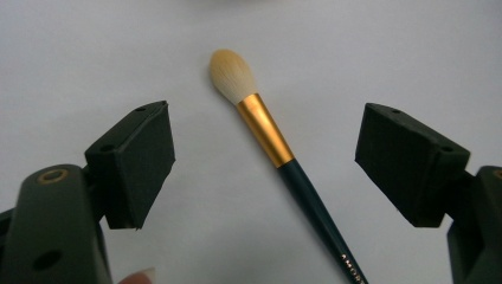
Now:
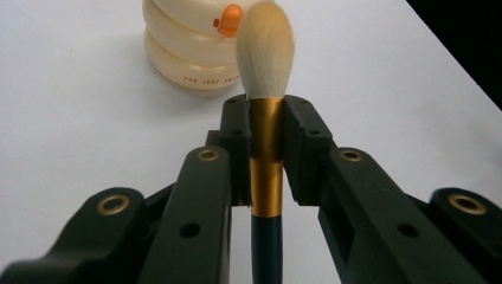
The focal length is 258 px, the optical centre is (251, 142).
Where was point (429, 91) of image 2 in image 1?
out of view
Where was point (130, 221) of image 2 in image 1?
on the gripper
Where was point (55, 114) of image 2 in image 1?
[75, 11]
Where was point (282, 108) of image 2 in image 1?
on the gripper
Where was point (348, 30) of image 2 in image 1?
out of view
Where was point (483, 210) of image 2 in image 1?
on the gripper
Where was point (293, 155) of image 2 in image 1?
on the gripper
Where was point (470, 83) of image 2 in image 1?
out of view
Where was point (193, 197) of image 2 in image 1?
on the gripper
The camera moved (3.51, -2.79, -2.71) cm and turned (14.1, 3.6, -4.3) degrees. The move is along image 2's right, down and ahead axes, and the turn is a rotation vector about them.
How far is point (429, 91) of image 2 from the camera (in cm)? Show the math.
In image 1: out of view, so can't triangulate
Depth by eye ≈ 37.4 cm
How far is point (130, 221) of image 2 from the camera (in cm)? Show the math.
In image 1: it moves with the camera, so can't triangulate
Depth by eye ≈ 5.6 cm
